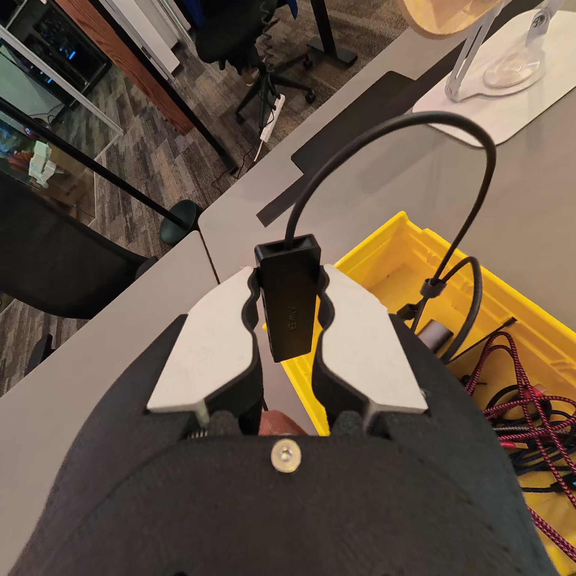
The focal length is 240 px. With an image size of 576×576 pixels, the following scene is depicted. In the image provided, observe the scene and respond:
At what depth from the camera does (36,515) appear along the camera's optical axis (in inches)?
21.12

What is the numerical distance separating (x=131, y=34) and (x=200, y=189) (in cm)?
242.7

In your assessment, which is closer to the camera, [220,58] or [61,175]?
[220,58]

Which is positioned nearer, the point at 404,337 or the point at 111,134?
the point at 404,337

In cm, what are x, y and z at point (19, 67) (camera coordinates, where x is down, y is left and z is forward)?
(-370.5, 450.6, 405.8)

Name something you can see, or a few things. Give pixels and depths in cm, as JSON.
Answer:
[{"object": "grey desk", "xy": [93, 358], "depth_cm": 63.5}, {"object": "black USB hub", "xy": [286, 299], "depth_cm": 13.2}, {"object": "yellow bin", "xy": [402, 240], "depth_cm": 29.9}]

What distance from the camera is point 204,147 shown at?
2.08 metres

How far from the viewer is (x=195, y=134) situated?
2246 mm

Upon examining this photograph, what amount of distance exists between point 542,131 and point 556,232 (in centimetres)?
15.2

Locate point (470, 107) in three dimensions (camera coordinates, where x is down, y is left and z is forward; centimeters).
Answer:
(-28.0, -28.3, 37.5)

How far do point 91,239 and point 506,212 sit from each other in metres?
1.02

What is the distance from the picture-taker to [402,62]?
47.4 cm

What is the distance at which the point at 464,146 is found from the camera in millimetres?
364

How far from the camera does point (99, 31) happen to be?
1657 mm

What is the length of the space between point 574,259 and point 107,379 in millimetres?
852

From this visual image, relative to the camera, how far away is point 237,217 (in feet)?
1.80

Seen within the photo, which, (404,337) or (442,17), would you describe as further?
(442,17)

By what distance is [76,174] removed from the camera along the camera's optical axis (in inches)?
116.66
